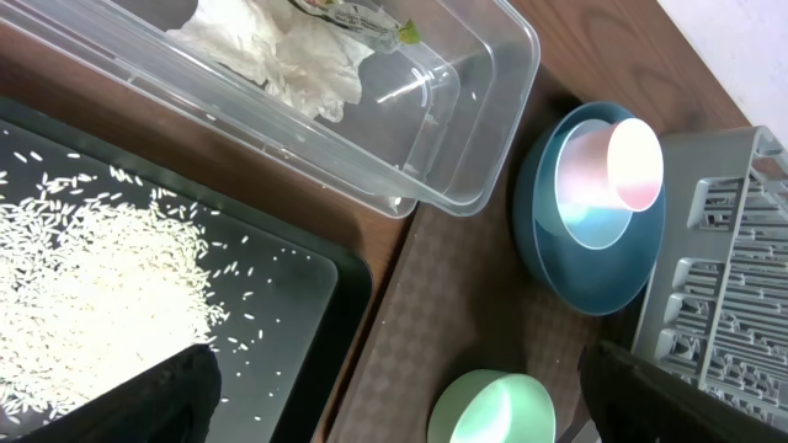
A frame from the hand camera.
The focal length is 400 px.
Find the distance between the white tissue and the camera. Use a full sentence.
The picture puts the white tissue at a depth of 23.8 centimeters.
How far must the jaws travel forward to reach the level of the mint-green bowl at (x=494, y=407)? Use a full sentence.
The approach-axis offset between the TCP and the mint-green bowl is 18.9 centimeters.
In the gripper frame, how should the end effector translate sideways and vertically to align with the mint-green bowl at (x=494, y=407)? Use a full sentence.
To line the gripper up with the mint-green bowl at (x=494, y=407) in its own frame, it should move 9.2 centimeters right and 25.0 centimeters down.
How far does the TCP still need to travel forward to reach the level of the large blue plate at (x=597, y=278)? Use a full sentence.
Along the gripper's pointing direction, the large blue plate lies ahead of the fingertips by 27.5 centimeters.
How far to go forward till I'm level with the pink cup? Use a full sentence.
Along the tool axis, the pink cup sits beyond the tool tip by 22.7 centimeters.
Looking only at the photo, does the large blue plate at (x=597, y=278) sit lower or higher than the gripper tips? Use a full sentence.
In the photo, the large blue plate at (x=597, y=278) appears higher than the gripper tips.
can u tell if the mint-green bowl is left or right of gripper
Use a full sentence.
In the photo, the mint-green bowl is found to the right of the gripper.
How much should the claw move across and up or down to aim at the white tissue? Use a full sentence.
In the plane at right angles to the fingers, the tool must move to align with the white tissue by 7.1 centimeters left and 6.3 centimeters up.
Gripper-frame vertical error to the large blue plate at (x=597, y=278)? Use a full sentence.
For the arm to point straight at the large blue plate at (x=597, y=278), its up/down shift in gripper coordinates is 16.2 centimeters down.
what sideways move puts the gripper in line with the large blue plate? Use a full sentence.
The off-center distance of the large blue plate from the gripper centerline is 20.9 centimeters right.
